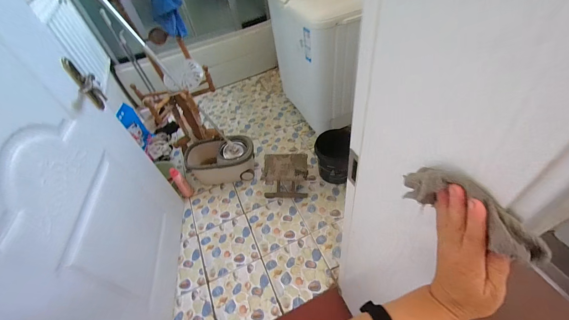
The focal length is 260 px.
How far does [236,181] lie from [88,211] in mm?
920

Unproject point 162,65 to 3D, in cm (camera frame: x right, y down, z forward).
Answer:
(-67.5, -52.5, 143.0)

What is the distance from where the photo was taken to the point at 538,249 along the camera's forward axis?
23.2 cm

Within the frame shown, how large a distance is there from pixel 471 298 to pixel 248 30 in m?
2.48

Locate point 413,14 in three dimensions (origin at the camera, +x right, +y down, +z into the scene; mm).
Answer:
(396, -444, 791)

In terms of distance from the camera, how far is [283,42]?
5.603 ft

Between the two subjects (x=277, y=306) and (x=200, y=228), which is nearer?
(x=277, y=306)

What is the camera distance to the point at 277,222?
150.1 cm

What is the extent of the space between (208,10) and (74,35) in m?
0.95

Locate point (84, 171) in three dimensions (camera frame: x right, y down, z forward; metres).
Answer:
(-0.684, 0.040, 0.884)

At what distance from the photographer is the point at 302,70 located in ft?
5.47

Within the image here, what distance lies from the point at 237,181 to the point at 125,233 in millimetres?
763

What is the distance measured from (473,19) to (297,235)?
1.18 metres

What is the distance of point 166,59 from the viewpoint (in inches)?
56.39

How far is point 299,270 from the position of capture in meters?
1.32

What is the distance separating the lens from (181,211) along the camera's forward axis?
5.096 ft

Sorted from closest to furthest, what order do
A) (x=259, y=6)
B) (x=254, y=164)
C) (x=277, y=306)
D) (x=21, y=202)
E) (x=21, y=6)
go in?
(x=21, y=202) → (x=21, y=6) → (x=277, y=306) → (x=254, y=164) → (x=259, y=6)

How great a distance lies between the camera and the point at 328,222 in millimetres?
1480

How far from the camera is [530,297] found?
934 mm

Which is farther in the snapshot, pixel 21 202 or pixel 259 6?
pixel 259 6

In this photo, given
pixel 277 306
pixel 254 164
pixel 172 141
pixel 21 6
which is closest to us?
pixel 21 6

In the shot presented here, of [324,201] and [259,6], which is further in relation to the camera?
[259,6]

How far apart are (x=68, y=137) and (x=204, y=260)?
0.87m
